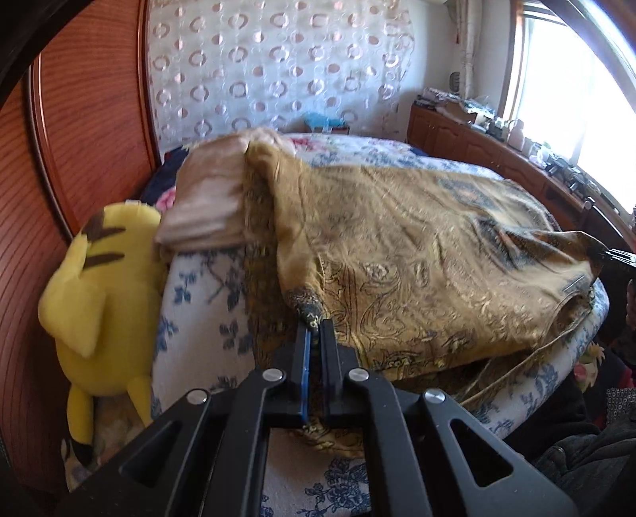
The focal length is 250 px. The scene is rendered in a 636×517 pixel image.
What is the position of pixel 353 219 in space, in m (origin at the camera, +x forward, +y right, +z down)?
(0.230, 0.036, -0.043)

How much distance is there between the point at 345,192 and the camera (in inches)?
10.65

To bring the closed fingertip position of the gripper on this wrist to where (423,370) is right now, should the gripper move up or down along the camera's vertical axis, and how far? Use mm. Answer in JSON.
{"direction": "down", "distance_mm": 31}

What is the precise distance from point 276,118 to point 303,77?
42.8cm

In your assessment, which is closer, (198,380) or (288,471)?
(288,471)

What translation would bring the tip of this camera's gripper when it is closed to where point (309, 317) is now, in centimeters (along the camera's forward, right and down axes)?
(-0.8, -0.3, -0.8)

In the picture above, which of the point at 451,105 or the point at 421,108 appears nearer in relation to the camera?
the point at 451,105

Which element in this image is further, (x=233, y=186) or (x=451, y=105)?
(x=451, y=105)

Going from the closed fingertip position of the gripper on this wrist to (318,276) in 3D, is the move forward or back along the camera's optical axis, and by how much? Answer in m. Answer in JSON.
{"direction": "forward", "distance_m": 0.029}

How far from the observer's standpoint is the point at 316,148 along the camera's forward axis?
45.46 inches

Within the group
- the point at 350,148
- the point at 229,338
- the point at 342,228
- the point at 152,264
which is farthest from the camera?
the point at 350,148

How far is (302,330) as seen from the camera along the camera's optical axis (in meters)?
0.111

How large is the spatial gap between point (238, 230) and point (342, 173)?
17.0 cm

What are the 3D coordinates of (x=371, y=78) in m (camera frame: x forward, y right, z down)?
(1.622, 0.478, -1.600)

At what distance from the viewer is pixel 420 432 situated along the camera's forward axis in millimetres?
58

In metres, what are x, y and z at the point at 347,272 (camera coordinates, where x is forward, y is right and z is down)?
(0.172, 0.022, 0.006)

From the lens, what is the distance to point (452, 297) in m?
0.167

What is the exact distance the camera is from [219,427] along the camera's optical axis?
62 mm

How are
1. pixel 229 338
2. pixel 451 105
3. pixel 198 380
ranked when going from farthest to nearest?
pixel 451 105 → pixel 229 338 → pixel 198 380

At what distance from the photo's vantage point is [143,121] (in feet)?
2.529

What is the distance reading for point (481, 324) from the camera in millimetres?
143

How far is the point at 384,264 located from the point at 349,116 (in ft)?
7.021

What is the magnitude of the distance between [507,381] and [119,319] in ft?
1.449

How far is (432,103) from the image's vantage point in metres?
1.645

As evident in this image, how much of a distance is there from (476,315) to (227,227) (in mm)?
223

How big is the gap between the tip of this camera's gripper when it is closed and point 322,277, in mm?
41

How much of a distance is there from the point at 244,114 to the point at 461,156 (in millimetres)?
1754
